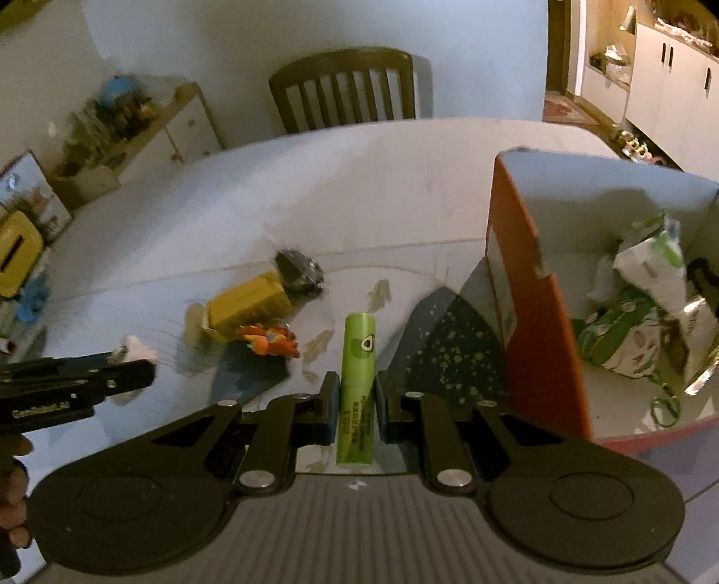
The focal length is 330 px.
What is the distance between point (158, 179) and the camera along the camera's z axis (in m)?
0.552

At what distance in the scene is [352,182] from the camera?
1.330 ft

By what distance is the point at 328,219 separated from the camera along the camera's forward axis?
370 mm

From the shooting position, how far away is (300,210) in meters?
0.389

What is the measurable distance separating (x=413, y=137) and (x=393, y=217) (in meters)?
0.188

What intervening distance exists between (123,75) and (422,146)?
1233 mm

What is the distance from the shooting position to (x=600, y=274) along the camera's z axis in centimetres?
24.0

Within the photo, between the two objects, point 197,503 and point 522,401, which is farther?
point 522,401

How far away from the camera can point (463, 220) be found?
0.334m

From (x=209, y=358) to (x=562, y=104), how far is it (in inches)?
118.21

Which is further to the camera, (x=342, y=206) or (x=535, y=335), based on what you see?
(x=342, y=206)

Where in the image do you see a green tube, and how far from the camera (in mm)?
(356, 382), 138 mm

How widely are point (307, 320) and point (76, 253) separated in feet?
1.768

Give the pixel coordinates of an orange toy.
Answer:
(269, 339)

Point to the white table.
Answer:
(314, 180)

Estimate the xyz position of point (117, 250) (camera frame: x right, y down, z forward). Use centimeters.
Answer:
(-37.9, -8.0, 43.4)

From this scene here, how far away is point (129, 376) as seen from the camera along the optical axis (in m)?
0.152

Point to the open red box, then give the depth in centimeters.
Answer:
(534, 315), 17.1 centimeters

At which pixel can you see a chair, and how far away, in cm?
(343, 63), 85.4 cm

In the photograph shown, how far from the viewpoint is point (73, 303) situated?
384 mm

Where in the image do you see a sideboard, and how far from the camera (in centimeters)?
[155,155], 74.5 centimeters

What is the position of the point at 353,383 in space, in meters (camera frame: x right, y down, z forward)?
(-0.001, 0.034, 0.137)

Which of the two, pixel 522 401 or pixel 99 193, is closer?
pixel 522 401
